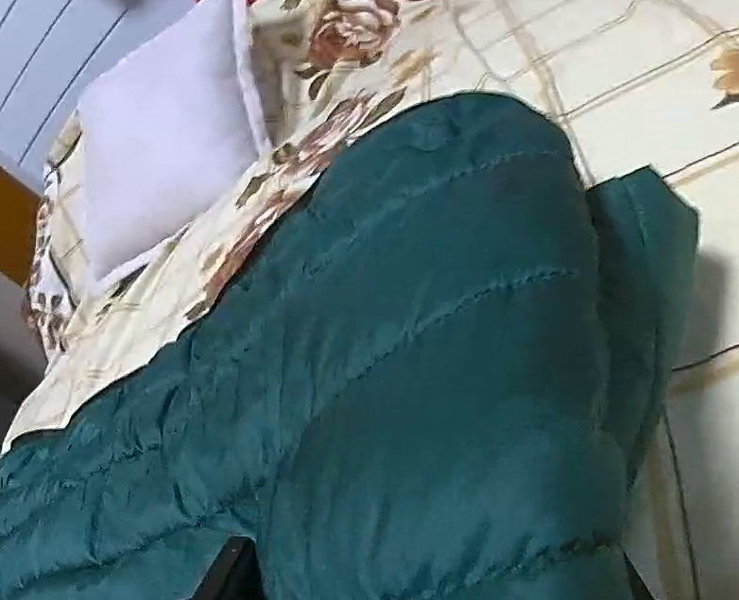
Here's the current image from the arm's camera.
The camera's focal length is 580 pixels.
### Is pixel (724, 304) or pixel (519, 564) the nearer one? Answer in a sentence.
That's pixel (519, 564).

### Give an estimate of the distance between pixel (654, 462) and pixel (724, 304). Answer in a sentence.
I get 5.9 centimeters.

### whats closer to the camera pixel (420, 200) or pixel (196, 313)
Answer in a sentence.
It's pixel (420, 200).

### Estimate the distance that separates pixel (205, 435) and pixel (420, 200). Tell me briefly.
Just about 8.6 centimeters.

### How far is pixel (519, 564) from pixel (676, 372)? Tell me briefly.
About 11.9 centimeters, straight-line.

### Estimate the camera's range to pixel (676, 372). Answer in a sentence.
The depth is 16.1 centimeters.

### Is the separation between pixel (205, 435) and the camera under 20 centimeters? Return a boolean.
True

